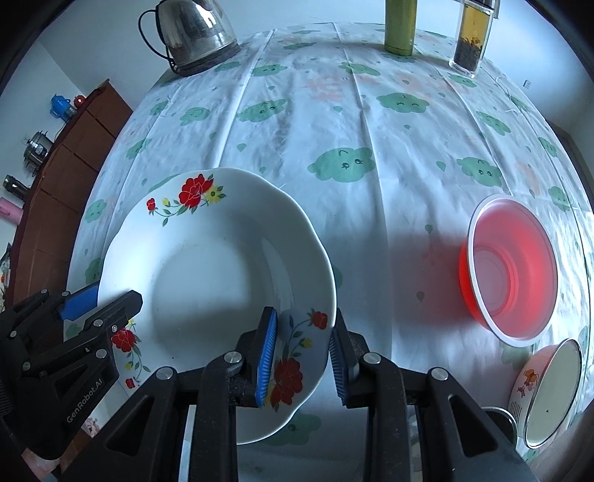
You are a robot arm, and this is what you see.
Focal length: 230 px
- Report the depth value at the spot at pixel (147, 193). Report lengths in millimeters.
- Looks like 244 millimeters.
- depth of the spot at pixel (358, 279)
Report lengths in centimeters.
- Around 17.3 centimeters.
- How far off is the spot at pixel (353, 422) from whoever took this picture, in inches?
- Approximately 5.4 inches.
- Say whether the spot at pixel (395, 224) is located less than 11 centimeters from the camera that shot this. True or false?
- false
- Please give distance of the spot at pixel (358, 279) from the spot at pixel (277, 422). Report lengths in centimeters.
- Close to 11.9 centimeters.
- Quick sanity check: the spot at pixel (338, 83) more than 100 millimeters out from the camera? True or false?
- true
